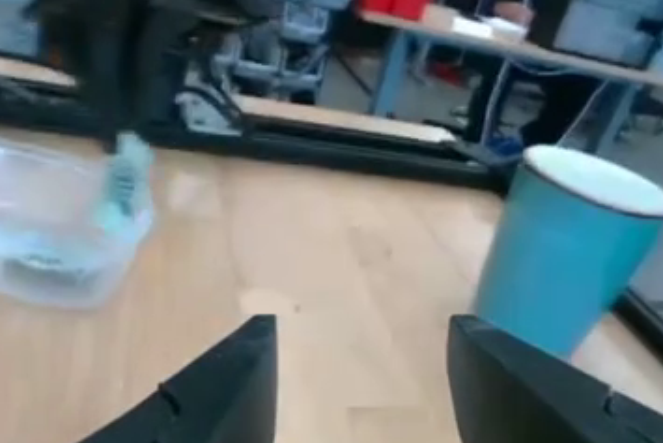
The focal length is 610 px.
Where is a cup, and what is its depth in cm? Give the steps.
Location: (570, 251)
Endpoints: (501, 217), (628, 281)
Apparent size = sqrt((628 - 501)**2 + (281 - 217)**2) = 142 px
Actual size ~ 8.4 cm
Distance from the camera = focal length * actual size / apparent size = 610 * 8.4 / 142 = 36.1 cm
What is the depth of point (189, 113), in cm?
55.4
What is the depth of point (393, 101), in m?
2.542
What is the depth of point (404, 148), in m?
0.654
